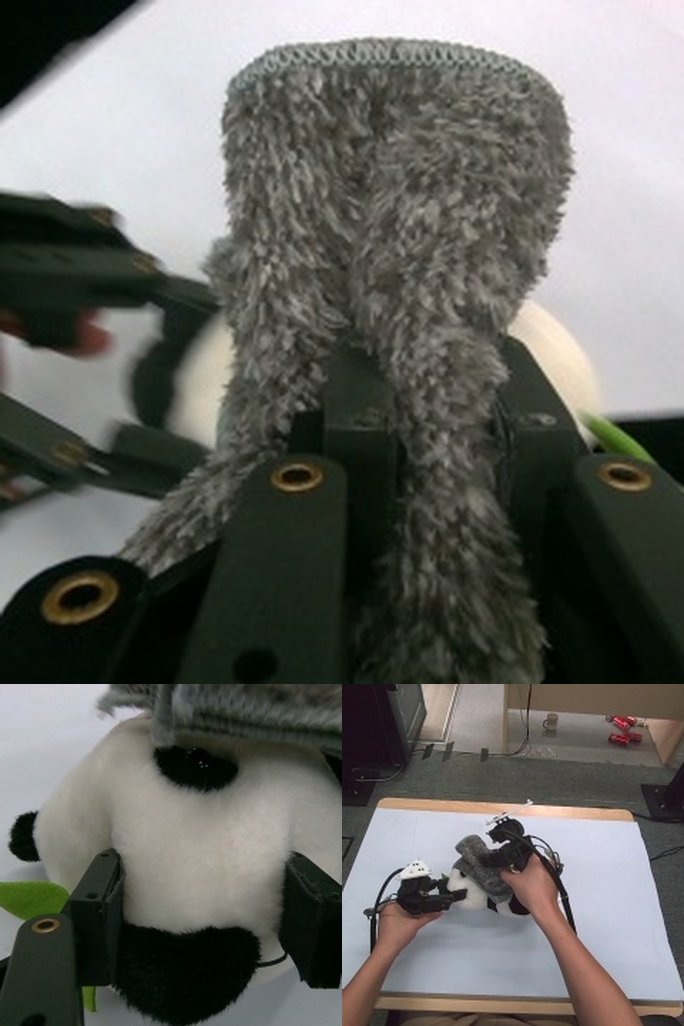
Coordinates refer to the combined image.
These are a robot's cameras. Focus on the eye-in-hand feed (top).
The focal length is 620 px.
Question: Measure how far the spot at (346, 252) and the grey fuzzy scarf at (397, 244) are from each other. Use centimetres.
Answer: Roughly 1.1 cm.

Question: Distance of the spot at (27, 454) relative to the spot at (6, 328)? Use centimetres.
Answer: About 7.0 cm apart.

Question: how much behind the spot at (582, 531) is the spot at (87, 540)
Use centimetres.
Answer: 21.1 cm more distance.

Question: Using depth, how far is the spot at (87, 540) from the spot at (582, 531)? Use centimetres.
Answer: I get 26.1 cm.

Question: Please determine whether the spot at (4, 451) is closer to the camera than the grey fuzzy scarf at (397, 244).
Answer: no

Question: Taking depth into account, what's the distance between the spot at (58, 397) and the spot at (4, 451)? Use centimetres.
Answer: 16.0 cm or so.

